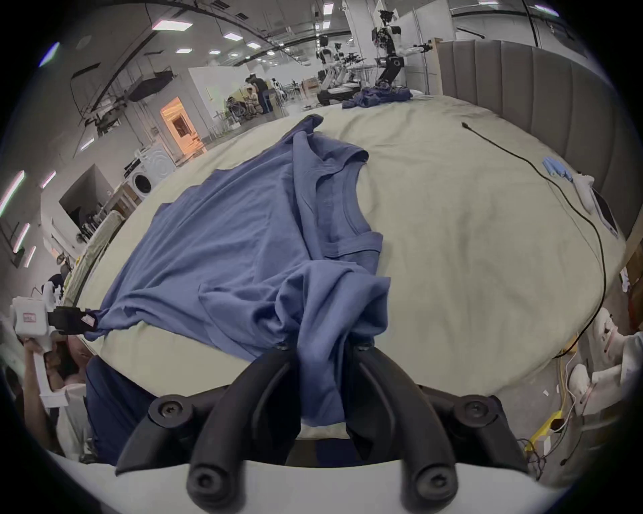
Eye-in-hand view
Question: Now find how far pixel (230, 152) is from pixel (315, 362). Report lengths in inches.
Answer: 29.7 in

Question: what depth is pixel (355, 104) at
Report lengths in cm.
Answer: 62.1 cm

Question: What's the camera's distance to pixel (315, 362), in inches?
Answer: 3.0 in

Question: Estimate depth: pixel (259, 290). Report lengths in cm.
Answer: 13.9 cm

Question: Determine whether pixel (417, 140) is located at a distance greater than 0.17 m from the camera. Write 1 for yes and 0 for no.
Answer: 1

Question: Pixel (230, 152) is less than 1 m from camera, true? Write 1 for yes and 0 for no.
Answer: 1

